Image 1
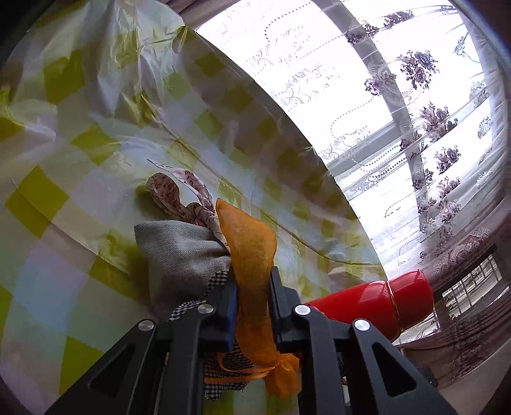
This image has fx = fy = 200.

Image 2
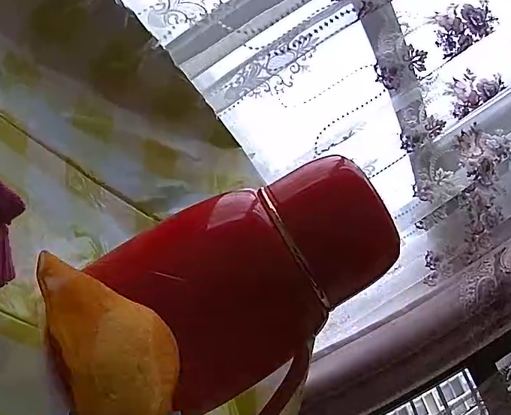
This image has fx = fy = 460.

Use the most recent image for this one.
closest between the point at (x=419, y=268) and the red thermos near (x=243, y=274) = the red thermos near (x=243, y=274)
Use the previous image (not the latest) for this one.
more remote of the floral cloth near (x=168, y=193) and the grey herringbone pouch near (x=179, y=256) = the floral cloth
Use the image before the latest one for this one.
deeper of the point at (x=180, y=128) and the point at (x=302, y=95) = the point at (x=302, y=95)
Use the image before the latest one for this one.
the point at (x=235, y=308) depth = 8.6 centimeters
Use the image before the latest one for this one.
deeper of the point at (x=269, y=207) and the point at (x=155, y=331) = the point at (x=269, y=207)
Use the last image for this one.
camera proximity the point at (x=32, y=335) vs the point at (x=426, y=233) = the point at (x=32, y=335)
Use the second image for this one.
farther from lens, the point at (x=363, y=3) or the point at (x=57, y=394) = the point at (x=363, y=3)
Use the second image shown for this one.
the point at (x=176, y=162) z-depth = 65.5 centimeters
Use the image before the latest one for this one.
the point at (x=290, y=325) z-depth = 7.2 centimeters
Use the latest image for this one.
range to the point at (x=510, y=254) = 131.2 centimeters
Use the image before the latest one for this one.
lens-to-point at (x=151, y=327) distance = 6.3 centimeters
